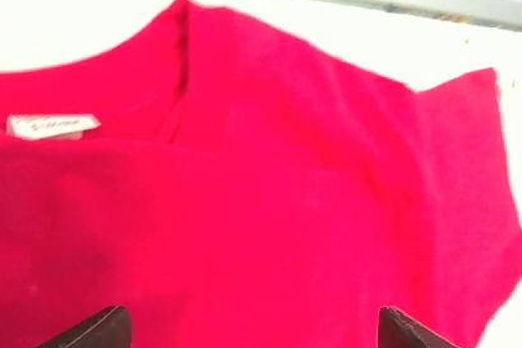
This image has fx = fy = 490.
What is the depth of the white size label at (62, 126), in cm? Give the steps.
True span ≈ 3.2 cm
Opposite edges: (8, 128), (98, 126)
Span in pixels = √((98 - 8)² + (128 - 126)²) = 90 px
Distance from the camera = focal length × true span / span in pixels = 490 × 3.2 / 90 = 17.4 cm
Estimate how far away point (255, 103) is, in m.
0.23
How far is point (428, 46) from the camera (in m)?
0.32
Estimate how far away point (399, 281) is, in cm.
30.0
